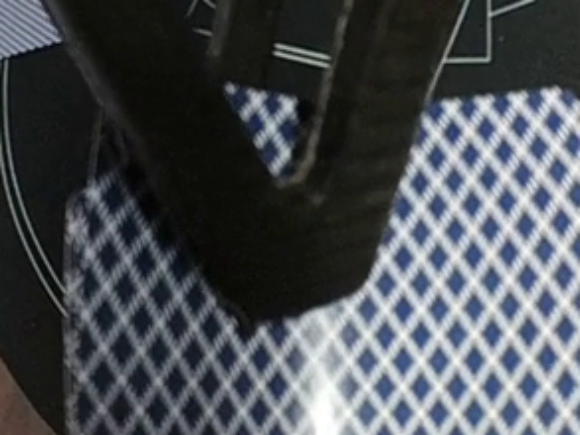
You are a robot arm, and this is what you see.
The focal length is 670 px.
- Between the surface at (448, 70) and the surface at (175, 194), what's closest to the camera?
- The surface at (175, 194)
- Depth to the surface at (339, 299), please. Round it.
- 7 cm
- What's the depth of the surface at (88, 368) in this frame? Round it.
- 7 cm
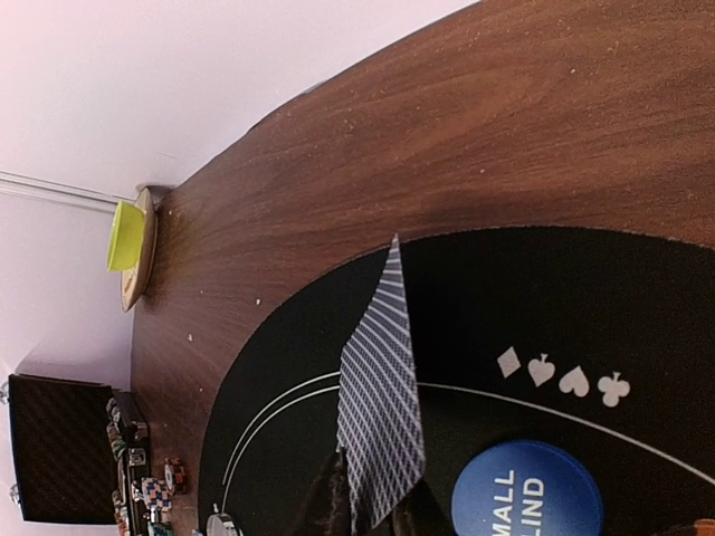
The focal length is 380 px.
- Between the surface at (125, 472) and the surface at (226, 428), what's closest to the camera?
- The surface at (226, 428)
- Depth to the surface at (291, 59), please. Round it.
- 21 cm
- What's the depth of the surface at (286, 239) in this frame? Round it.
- 21 cm
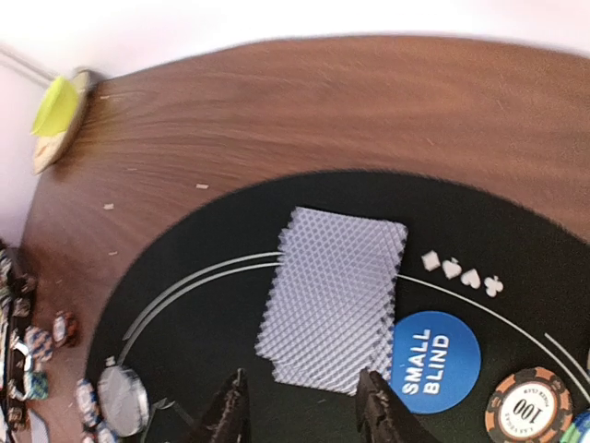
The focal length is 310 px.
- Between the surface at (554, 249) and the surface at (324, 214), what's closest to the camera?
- The surface at (554, 249)
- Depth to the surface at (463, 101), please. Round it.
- 15 cm
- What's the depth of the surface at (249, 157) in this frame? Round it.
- 21 cm
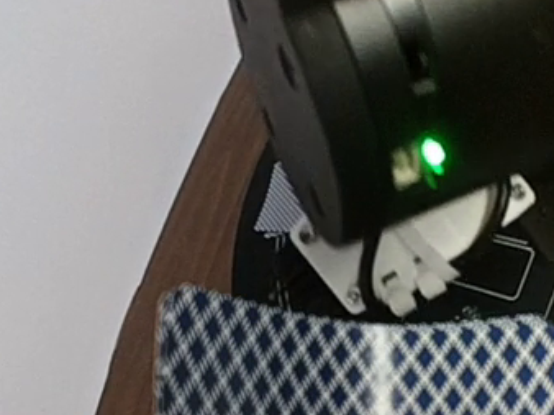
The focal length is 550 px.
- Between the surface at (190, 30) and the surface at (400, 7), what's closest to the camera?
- The surface at (400, 7)
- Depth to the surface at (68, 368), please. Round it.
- 48 cm
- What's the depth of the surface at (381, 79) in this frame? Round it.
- 7 cm
